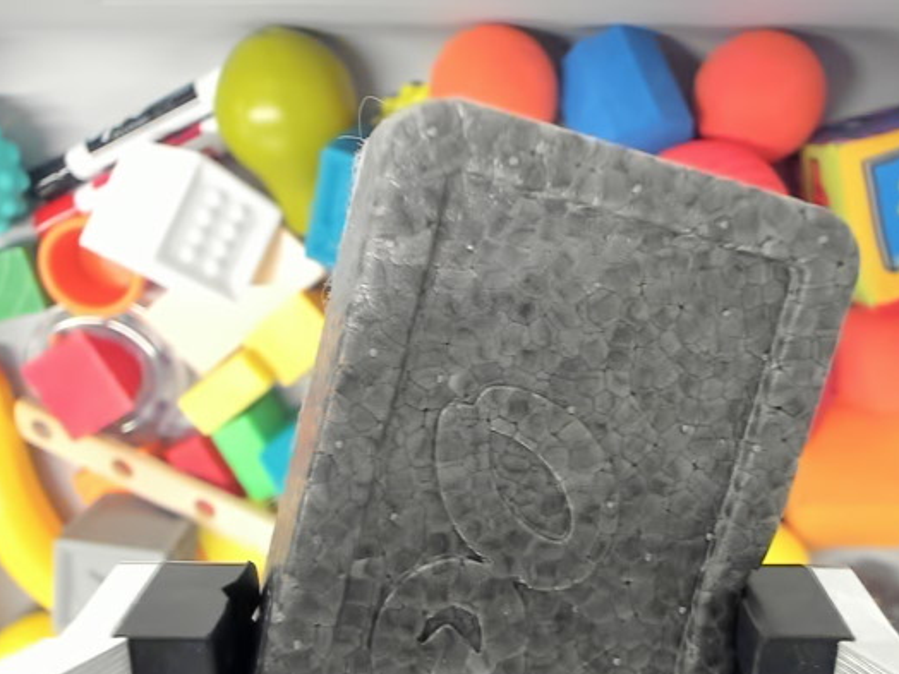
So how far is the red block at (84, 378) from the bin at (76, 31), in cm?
17.4 centimeters
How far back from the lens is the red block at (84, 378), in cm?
45.2 centimeters
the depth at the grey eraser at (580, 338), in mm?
99 millimeters
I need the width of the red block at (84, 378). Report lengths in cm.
4.9 centimeters
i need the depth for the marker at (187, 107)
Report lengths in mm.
435 millimeters
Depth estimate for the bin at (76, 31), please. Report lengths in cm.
43.5 centimeters
